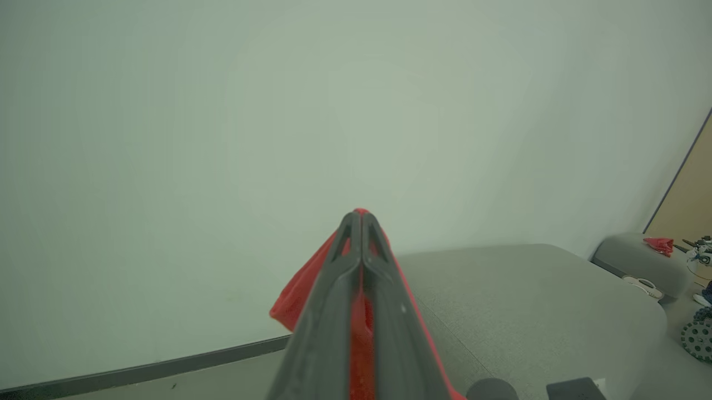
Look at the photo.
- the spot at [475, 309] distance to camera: 0.607 m
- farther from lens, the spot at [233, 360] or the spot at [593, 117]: The spot at [593, 117]
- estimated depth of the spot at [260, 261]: 0.625 m
